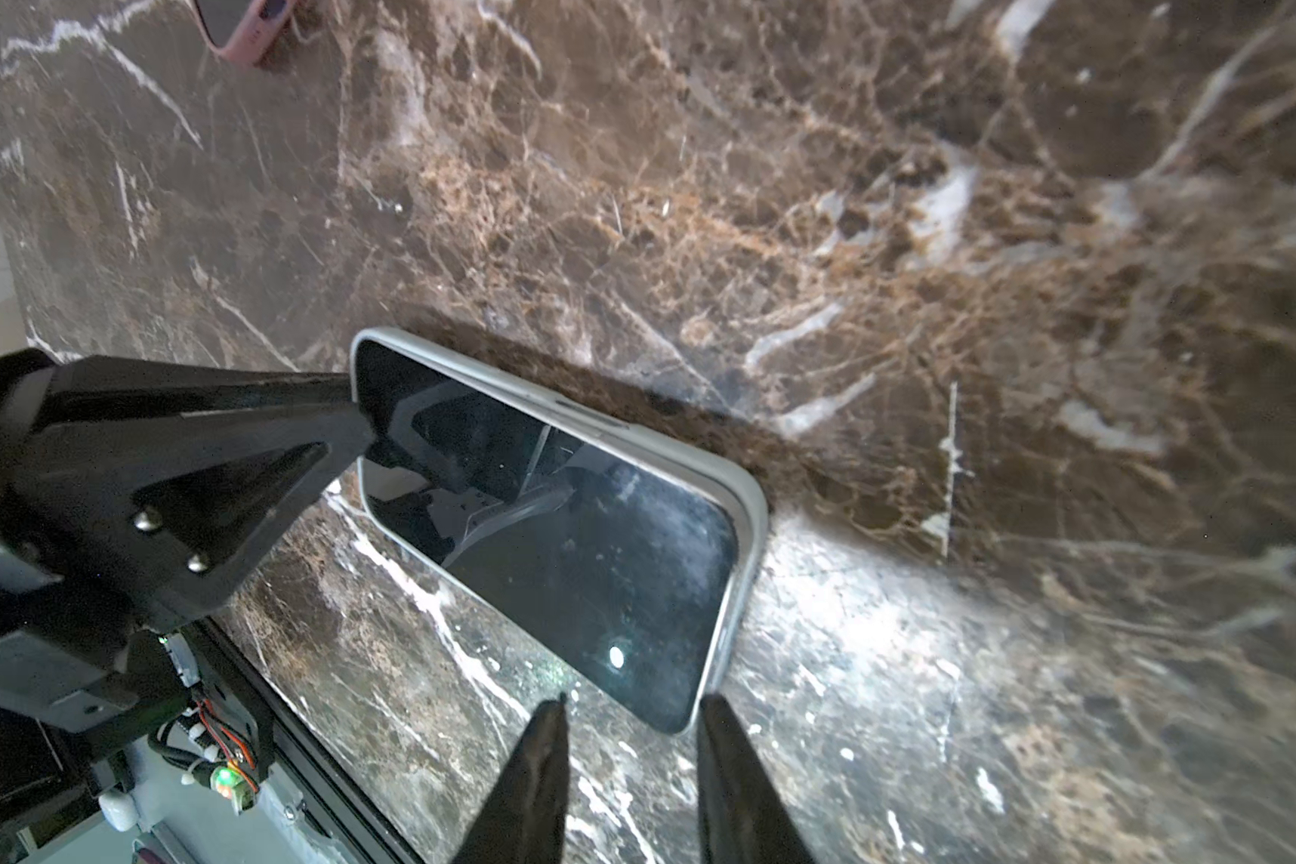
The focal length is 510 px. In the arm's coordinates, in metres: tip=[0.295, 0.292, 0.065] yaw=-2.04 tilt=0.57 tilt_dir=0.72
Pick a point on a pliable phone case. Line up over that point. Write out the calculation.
Pliable phone case: at (674, 460)
Where the gripper would land: (703, 618)
Offset right in the picture ≈ -0.011 m
Offset up in the picture ≈ 0.035 m
Picture right, in the arm's axes = (cos(yaw), sin(yaw)) = (cos(-2.04), sin(-2.04)) = (-0.452, -0.892)
Picture up, in the arm's axes = (-sin(yaw), cos(yaw)) = (0.892, -0.452)
Move = offset right × picture right + offset up × picture up = -0.011 × (-0.452, -0.892) + 0.035 × (0.892, -0.452) = (0.036, -0.006) m
Target = tip + move = (0.295, 0.292) + (0.036, -0.006) = (0.331, 0.286) m
Length of the move = √(0.036² + (-0.006)²) = 0.036 m
Lined up before the move (within 0.02 m)? 0.036 ≥ 0.02, so no
